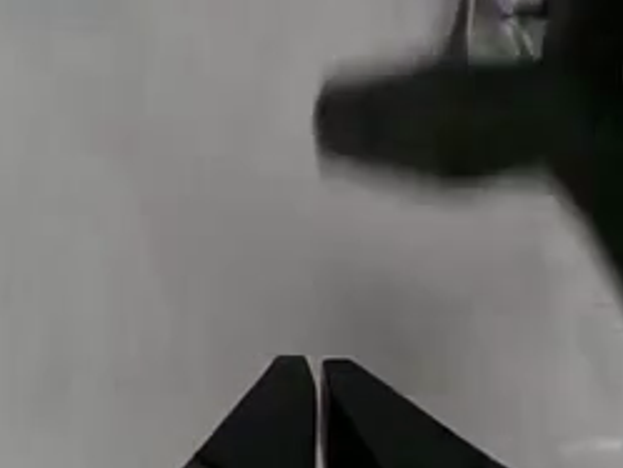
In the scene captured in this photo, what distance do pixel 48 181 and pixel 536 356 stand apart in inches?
6.87

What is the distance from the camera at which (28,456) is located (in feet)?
0.697

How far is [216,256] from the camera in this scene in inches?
10.34

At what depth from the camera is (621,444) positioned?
0.279 m

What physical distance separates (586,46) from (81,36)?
18.4 centimetres

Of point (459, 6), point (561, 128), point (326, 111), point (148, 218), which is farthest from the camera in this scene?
point (459, 6)

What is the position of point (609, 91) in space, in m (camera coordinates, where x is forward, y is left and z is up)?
(0.169, -0.059, 0.029)

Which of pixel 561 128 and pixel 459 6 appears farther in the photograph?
pixel 459 6

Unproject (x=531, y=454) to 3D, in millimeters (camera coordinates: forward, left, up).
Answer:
(265, -70, -71)

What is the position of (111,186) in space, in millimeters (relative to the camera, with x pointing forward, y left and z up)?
(262, 66, 16)

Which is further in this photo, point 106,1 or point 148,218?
point 106,1

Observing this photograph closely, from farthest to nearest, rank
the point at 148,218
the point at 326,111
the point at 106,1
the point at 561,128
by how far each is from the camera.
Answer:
the point at 106,1 > the point at 148,218 > the point at 326,111 > the point at 561,128

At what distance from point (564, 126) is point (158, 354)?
5.31 inches

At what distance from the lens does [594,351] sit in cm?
29.4

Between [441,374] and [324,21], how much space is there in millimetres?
151

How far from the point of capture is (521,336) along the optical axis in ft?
0.941

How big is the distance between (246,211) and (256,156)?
0.078 ft

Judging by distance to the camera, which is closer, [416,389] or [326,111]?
[326,111]

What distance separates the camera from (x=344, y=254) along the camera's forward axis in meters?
0.279

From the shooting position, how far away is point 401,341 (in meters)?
0.270

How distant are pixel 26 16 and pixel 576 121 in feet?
0.670

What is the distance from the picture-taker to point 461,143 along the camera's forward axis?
16.1 cm

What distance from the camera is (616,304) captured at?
0.308 meters
